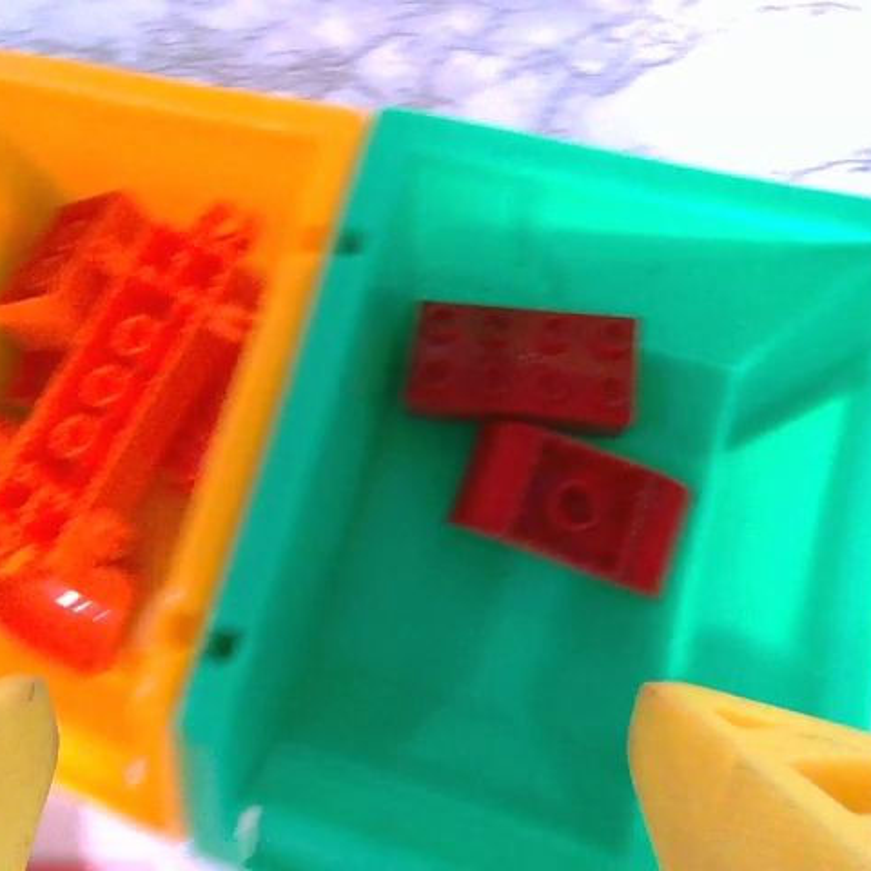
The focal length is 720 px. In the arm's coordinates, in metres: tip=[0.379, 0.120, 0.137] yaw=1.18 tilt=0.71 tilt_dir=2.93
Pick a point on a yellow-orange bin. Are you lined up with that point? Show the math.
Yellow-orange bin: pixel (6, 137)
Spot straight below the gripper: (407, 673)
Error right in the picture ~ -0.106 m
Error up in the picture ~ 0.145 m
Picture right, in the arm's axes = (cos(yaw), sin(yaw)) = (cos(1.18), sin(1.18)) = (0.381, 0.925)
Picture up, in the arm's axes = (-sin(yaw), cos(yaw)) = (-0.925, 0.381)
Move = error right * picture right + error up * picture up = -0.106 * (0.381, 0.925) + 0.145 * (-0.925, 0.381) = (-0.175, -0.043) m
Goal = tip + move = (0.379, 0.120) + (-0.175, -0.043) = (0.204, 0.077) m
Distance to move = sqrt((-0.175)**2 + (-0.043)**2) = 0.180 m
Lined up (within 0.02 m)? 0.180 >= 0.02, so no
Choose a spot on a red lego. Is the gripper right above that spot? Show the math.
Red lego: pixel (487, 362)
Spot straight below the gripper: (407, 673)
Error right in the picture ~ 0.026 m
Error up in the picture ~ 0.086 m
Picture right, in the arm's axes = (cos(yaw), sin(yaw)) = (cos(1.18), sin(1.18)) = (0.381, 0.925)
Picture up, in the arm's axes = (-sin(yaw), cos(yaw)) = (-0.925, 0.381)
Move = error right * picture right + error up * picture up = 0.026 * (0.381, 0.925) + 0.086 * (-0.925, 0.381) = (-0.070, 0.057) m
Goal = tip + move = (0.379, 0.120) + (-0.070, 0.057) = (0.309, 0.177) m
Distance to move = sqrt((-0.070)**2 + 0.057**2) = 0.090 m
Lined up (within 0.02 m)? 0.090 >= 0.02, so no
